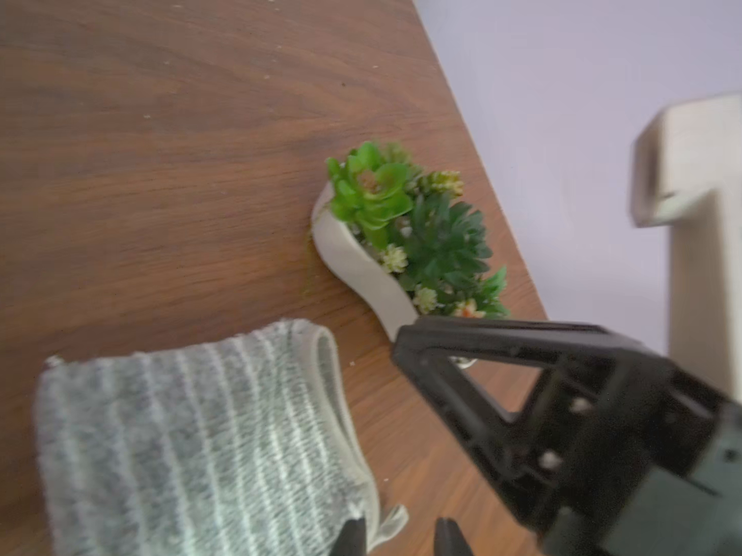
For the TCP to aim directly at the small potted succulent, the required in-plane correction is 0.2 cm right and 3.4 cm up.
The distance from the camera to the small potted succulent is 21.9 cm.
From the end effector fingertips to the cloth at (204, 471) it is 9.8 cm.
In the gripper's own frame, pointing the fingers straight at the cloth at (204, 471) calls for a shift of 8.2 cm left and 3.3 cm down.
